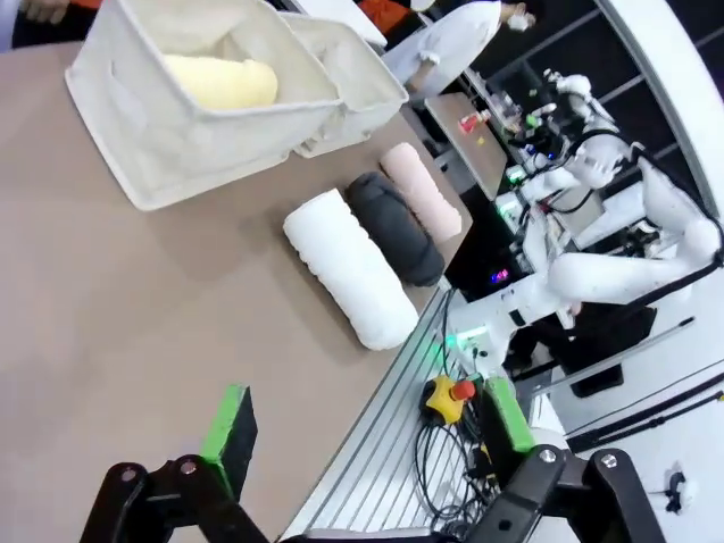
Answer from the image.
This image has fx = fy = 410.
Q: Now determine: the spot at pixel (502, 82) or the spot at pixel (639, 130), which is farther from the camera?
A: the spot at pixel (502, 82)
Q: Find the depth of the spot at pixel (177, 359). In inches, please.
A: 13.3 in
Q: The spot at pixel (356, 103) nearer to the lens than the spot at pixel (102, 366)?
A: no
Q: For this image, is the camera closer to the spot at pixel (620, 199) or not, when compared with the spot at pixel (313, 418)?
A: no
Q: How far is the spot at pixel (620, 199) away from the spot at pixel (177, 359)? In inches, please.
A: 178.9 in
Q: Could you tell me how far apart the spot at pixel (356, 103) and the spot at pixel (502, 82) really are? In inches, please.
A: 169.3 in
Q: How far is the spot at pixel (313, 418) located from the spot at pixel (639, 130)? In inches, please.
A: 182.6 in
